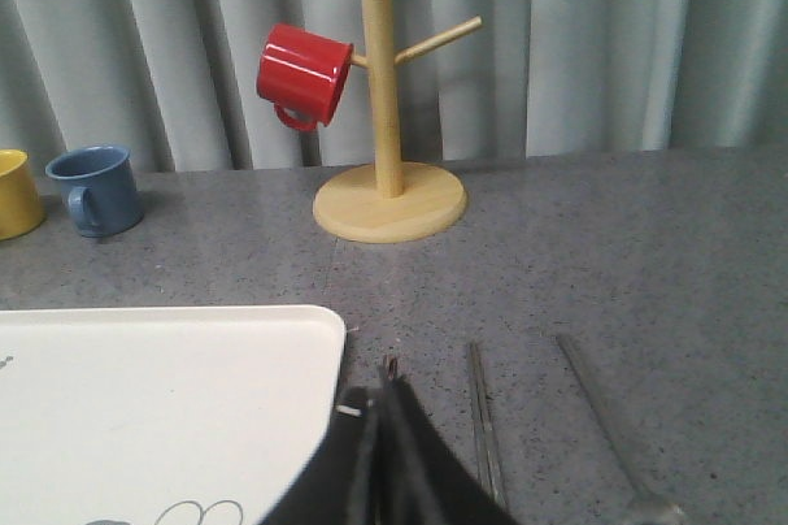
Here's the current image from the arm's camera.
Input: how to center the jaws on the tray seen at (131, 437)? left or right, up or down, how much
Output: 14.9 cm to the left, 16.8 cm down
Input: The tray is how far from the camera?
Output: 39.2 cm
